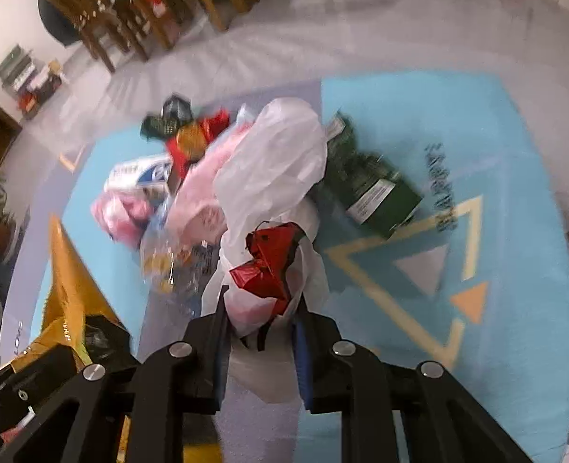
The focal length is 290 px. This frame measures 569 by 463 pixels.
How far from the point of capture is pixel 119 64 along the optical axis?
1511 millimetres

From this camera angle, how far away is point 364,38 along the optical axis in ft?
2.83

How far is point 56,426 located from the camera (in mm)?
43

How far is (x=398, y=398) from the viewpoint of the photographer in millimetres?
67

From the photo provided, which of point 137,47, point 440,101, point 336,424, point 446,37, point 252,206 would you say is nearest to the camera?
point 252,206

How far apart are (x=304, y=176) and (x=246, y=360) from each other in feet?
0.26

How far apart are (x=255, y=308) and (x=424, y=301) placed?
159 mm

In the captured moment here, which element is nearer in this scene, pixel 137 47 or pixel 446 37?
pixel 446 37

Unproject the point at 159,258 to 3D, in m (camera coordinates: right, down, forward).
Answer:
(-0.119, 0.026, 0.260)

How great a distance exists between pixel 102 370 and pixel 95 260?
32.5 centimetres

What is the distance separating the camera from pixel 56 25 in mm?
1333

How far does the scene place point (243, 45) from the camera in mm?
1055

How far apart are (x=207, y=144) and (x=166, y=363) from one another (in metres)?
0.27

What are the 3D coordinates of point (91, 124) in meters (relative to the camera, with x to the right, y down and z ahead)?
(-1.019, -0.566, 1.221)

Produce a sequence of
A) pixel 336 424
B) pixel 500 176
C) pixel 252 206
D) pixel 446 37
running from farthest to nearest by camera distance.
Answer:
pixel 446 37
pixel 500 176
pixel 336 424
pixel 252 206

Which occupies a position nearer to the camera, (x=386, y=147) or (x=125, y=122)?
(x=386, y=147)

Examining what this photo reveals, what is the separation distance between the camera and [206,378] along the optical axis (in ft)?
0.23

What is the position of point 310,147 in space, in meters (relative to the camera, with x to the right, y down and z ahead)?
(0.009, -0.029, 0.100)

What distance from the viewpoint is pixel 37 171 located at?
4.236ft

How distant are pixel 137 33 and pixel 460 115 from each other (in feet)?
7.67

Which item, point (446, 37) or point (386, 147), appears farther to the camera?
point (446, 37)

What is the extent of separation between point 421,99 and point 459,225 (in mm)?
157

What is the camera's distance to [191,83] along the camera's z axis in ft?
3.37
